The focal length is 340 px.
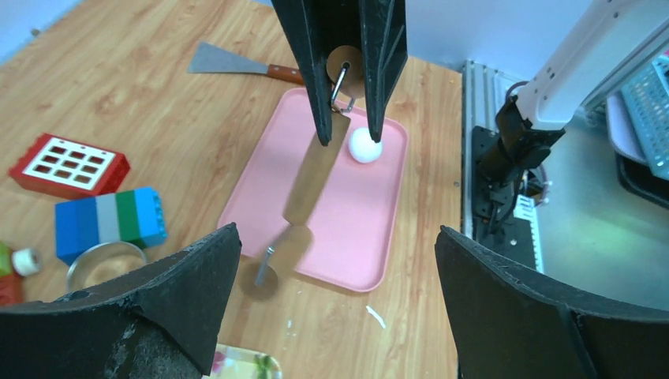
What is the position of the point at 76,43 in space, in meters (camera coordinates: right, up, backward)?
(-0.416, 0.235, -0.530)

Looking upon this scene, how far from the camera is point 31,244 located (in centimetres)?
37.1

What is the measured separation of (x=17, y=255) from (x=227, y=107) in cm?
31.3

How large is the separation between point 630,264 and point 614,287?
6.9cm

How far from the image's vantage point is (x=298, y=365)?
1.227 feet

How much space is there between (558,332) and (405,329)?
0.38 meters

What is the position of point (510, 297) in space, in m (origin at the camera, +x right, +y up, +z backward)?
(0.043, -0.026, -0.086)

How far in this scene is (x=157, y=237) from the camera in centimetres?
38.8

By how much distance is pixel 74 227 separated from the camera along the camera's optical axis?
14.21 inches

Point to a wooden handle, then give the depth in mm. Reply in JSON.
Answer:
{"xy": [284, 73], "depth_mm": 585}

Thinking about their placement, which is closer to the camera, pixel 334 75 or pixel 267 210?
pixel 334 75

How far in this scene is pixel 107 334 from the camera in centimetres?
6.3

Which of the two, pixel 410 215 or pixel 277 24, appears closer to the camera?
pixel 410 215

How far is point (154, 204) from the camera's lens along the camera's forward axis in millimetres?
395

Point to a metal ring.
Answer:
(102,264)

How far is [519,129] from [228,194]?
409 mm

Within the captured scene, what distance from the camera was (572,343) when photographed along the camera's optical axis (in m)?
0.06

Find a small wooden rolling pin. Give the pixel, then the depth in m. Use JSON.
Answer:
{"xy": [315, 169], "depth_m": 0.224}

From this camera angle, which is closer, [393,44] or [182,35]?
[393,44]

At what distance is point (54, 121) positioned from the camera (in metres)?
0.45

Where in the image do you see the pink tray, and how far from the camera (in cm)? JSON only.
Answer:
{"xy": [355, 229], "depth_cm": 47.5}
